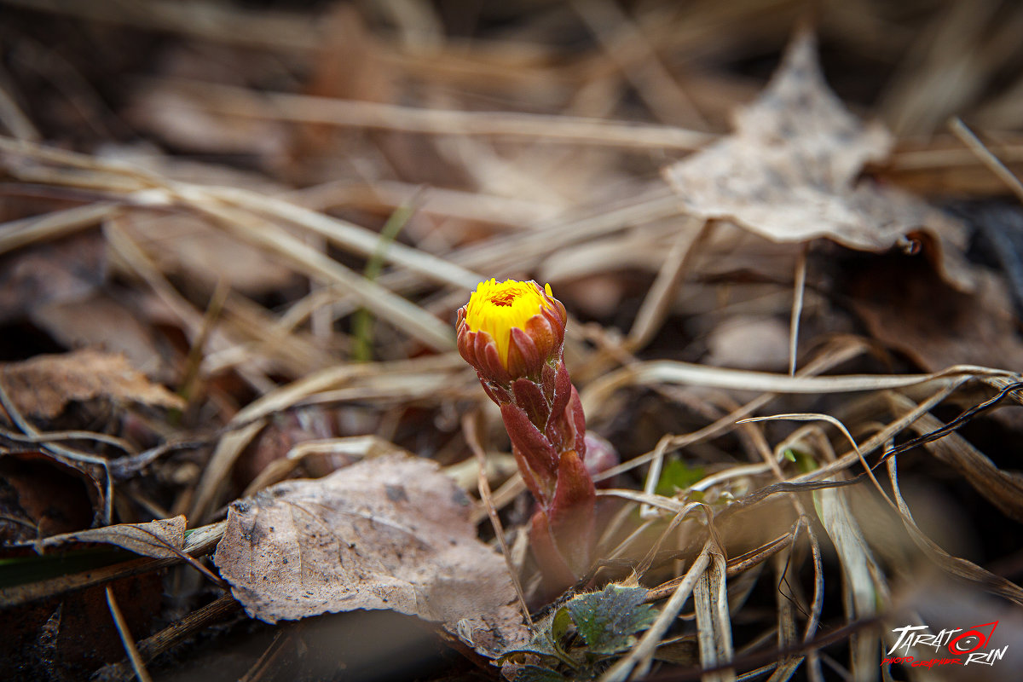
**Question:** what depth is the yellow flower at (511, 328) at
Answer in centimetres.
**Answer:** 9.7 centimetres

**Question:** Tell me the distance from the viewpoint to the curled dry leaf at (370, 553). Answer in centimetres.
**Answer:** 10.7 centimetres

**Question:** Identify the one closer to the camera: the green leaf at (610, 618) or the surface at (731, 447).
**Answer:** The green leaf at (610, 618)

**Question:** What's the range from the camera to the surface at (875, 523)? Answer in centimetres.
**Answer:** 11.0 centimetres

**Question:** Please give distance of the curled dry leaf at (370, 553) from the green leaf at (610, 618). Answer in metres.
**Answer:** 0.037 metres

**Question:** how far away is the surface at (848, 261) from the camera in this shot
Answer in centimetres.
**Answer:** 14.1 centimetres

